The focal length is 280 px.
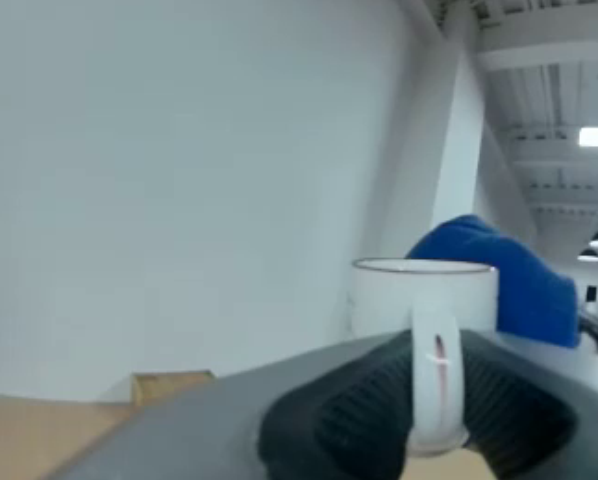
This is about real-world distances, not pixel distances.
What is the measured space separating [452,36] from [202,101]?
1357mm

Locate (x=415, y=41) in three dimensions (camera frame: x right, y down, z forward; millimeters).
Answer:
(537, -1057, 1160)

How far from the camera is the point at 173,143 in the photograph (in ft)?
2.32

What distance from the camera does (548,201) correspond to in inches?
108.44

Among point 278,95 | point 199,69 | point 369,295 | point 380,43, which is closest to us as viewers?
point 369,295

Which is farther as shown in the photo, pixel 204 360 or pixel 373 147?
pixel 373 147

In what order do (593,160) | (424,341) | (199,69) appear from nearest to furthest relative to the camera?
(424,341), (199,69), (593,160)

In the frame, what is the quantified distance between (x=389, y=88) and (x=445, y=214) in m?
0.66

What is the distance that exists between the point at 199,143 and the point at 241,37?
325 mm

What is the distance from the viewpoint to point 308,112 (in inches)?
35.75

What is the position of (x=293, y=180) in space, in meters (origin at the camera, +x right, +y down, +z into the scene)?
(-0.023, -0.191, 0.933)

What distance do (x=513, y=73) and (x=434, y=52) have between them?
978 mm

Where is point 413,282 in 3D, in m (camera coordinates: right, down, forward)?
(0.044, 0.018, 0.105)

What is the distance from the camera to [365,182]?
113.1 centimetres

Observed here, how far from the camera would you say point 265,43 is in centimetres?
76.4

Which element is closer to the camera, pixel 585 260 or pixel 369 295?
pixel 369 295

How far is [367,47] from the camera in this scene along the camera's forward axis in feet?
3.24

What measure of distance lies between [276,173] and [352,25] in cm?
68.3

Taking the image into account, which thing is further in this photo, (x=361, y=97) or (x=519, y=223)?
(x=519, y=223)

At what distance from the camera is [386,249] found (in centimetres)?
122.5

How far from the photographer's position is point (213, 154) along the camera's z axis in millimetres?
773

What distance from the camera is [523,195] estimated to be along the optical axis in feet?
10.01

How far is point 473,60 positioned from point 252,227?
1496 millimetres
